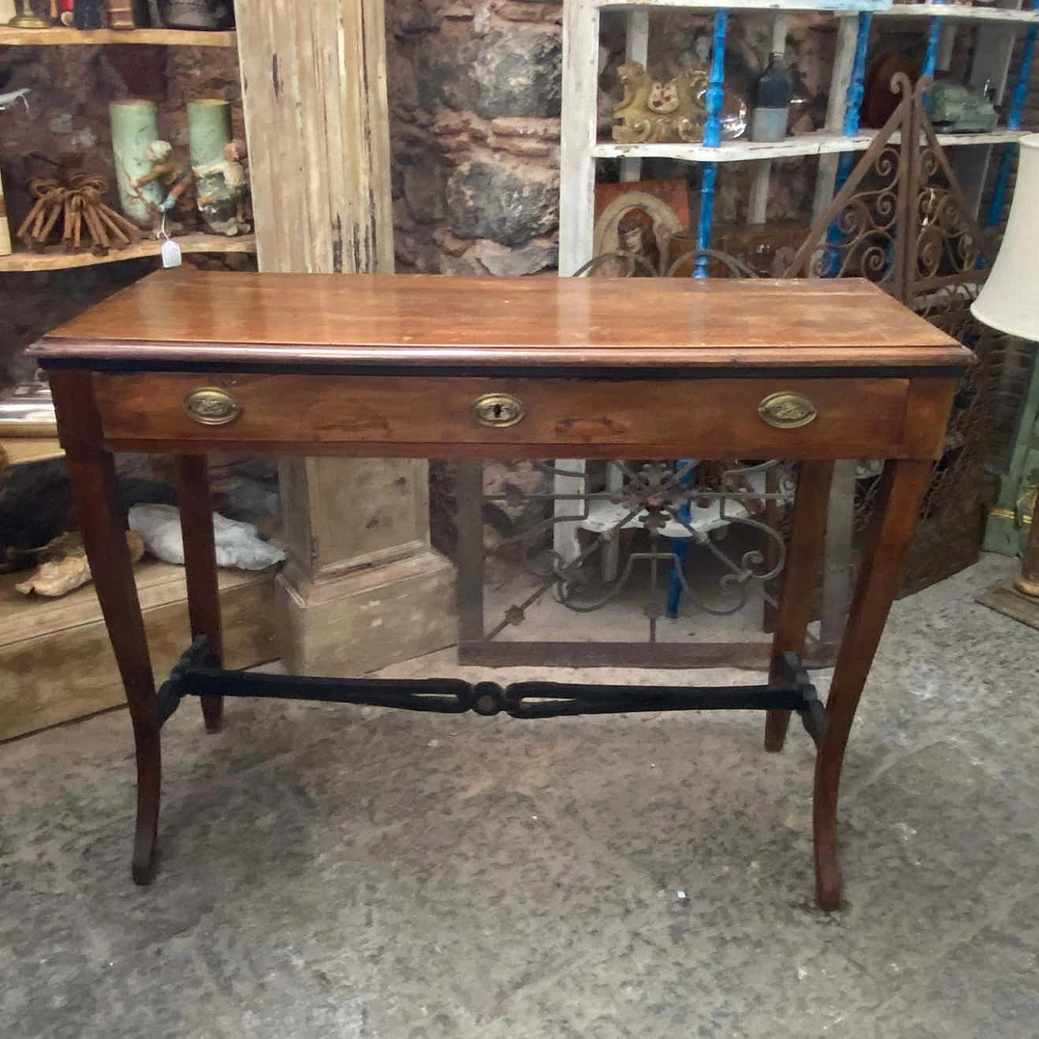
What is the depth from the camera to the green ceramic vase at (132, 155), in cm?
209.0
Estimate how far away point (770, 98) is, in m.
2.373
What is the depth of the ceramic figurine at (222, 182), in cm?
212.1
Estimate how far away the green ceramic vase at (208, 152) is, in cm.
210.2
